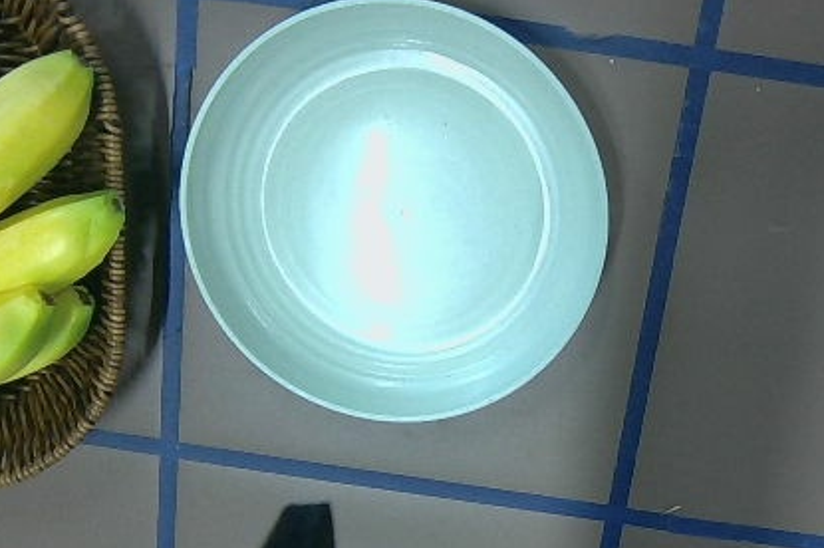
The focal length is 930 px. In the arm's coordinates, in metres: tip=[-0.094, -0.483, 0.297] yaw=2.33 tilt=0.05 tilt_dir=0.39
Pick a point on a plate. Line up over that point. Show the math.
Plate: at (396, 207)
Where the gripper would land: (595, 226)
Gap right in the picture ≈ -0.094 m
Gap up in the picture ≈ 0.008 m
Picture right, in the arm's axes = (cos(yaw), sin(yaw)) = (cos(2.33), sin(2.33)) = (-0.688, 0.725)
Picture up, in the arm's axes = (-sin(yaw), cos(yaw)) = (-0.725, -0.688)
Move = gap right × picture right + gap up × picture up = -0.094 × (-0.688, 0.725) + 0.008 × (-0.725, -0.688) = (0.059, -0.074) m
New position = tip + move = (-0.094, -0.483) + (0.059, -0.074) = (-0.035, -0.557) m
Length of the move = √(0.059² + (-0.074)²) = 0.095 m
Lined up already (within 0.02 m)? 0.095 ≥ 0.02, so no
